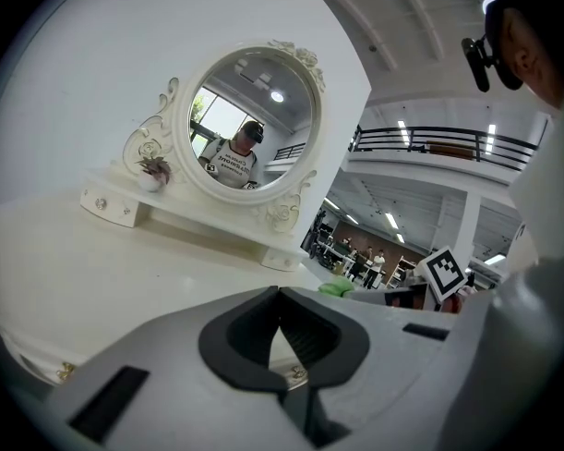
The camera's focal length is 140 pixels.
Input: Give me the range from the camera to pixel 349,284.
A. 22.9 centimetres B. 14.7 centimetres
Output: A
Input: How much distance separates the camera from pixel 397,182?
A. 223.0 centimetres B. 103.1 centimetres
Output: A
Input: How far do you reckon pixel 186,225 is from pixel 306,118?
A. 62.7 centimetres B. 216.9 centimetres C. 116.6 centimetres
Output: A
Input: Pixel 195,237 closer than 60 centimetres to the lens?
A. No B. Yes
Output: B
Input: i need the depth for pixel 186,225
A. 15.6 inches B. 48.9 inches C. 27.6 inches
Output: A
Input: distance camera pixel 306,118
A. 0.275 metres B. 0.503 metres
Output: B
